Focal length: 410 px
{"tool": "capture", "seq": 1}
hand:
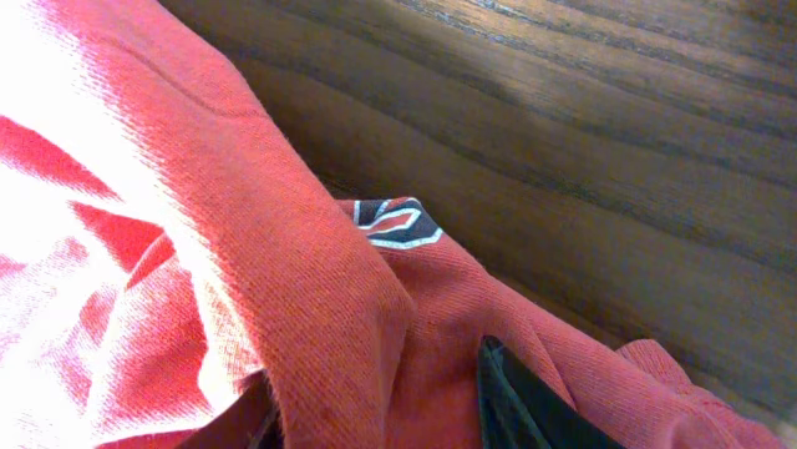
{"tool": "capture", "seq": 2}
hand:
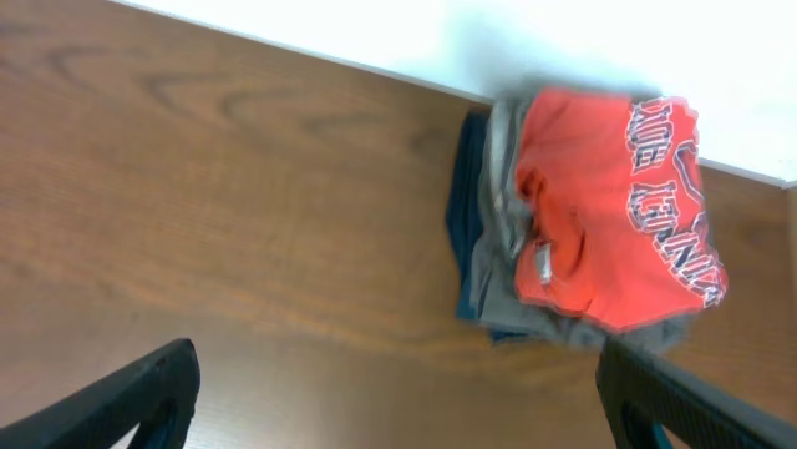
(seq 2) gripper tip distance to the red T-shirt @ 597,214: 34.7 cm
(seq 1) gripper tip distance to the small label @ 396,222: 3.7 cm
